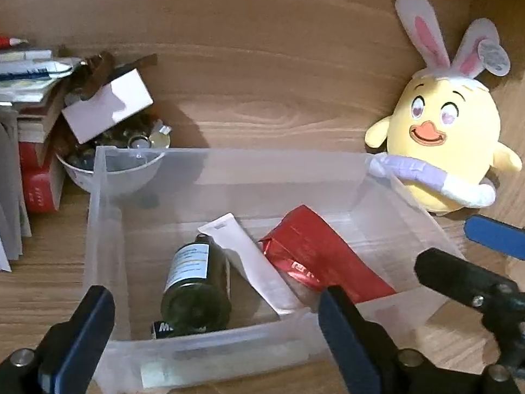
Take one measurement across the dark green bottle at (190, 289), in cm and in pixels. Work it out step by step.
Actual span: about 3.9 cm
Endpoints: (166, 282), (230, 301)
Span in the image = sqrt((230 - 166)^2 + (301 - 282)^2) = 67 px
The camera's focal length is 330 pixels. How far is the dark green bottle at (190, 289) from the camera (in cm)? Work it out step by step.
Distance from the camera = focal length * actual span / span in the image = 330 * 3.9 / 67 = 19.2 cm
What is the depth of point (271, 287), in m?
0.239
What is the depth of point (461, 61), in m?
0.309
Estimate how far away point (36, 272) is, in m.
0.233
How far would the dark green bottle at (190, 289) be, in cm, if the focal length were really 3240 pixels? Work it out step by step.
Distance from the camera = focal length * actual span / span in the image = 3240 * 3.9 / 67 = 188.6 cm
